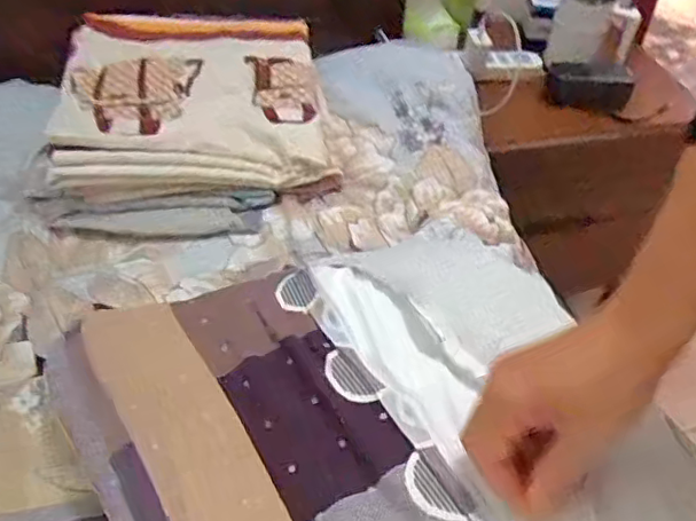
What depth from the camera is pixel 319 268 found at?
551 millimetres

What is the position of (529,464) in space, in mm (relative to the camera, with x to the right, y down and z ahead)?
(100, 112, 370)

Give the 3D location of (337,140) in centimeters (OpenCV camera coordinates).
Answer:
(-1.3, -15.0, 84.1)

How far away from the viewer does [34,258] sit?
0.696 meters

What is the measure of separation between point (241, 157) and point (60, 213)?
0.202 metres

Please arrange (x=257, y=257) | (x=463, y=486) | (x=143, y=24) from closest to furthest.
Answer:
1. (x=463, y=486)
2. (x=257, y=257)
3. (x=143, y=24)

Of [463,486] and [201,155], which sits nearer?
[463,486]

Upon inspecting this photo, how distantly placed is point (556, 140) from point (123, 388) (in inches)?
31.77

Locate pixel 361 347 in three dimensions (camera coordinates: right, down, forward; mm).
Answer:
(10, 62, 482)

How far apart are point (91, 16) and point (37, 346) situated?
0.490 metres

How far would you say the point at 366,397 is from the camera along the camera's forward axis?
1.479ft

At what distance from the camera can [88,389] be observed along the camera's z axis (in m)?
0.508

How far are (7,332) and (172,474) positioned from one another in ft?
0.932

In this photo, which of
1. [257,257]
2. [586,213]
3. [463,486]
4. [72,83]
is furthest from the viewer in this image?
[586,213]

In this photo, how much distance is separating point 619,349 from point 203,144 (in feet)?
1.721

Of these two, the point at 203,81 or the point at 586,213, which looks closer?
the point at 203,81

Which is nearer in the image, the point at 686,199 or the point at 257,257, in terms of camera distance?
the point at 686,199

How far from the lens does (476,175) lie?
0.808 meters

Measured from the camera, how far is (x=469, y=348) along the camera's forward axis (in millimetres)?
481

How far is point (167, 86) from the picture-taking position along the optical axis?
2.685ft

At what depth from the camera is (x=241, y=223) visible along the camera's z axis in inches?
29.18

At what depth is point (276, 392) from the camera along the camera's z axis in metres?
0.465

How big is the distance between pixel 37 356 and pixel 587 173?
87.7cm
